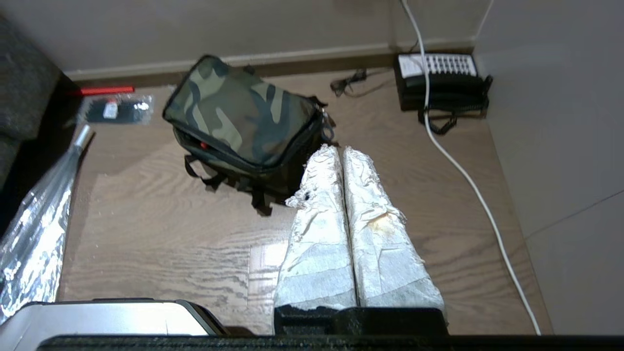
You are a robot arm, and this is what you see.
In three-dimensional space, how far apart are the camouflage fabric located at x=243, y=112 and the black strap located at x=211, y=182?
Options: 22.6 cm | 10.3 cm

22.6 cm

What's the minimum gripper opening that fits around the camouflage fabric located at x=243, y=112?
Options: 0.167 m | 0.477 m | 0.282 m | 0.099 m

0.167 m

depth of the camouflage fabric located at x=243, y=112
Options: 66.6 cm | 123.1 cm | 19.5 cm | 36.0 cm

66.6 cm

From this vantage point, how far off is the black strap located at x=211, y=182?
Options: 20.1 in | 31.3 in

31.3 in

